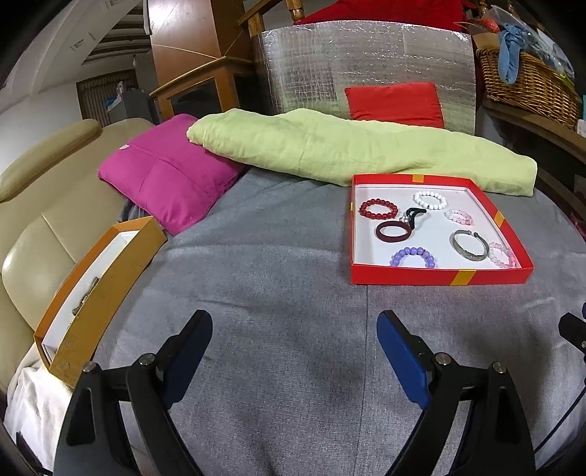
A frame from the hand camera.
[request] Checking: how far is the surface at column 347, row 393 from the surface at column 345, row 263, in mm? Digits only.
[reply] 165
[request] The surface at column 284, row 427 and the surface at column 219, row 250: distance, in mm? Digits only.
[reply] 273
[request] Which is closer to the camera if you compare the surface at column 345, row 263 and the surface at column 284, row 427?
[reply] surface at column 284, row 427
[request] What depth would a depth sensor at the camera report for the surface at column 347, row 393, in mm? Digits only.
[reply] 162
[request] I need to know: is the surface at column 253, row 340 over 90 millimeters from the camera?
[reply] yep
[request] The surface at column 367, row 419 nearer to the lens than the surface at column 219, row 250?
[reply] yep
